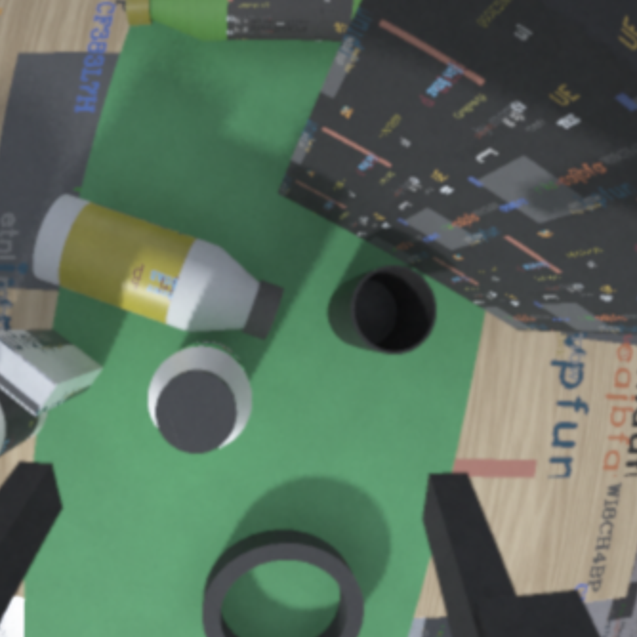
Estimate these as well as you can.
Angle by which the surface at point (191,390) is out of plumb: 90°
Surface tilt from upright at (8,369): 90°
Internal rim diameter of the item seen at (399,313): 4.0 cm
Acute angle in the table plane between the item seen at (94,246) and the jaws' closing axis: 19°
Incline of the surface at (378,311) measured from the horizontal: 0°
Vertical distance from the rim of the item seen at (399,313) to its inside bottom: 6.0 cm
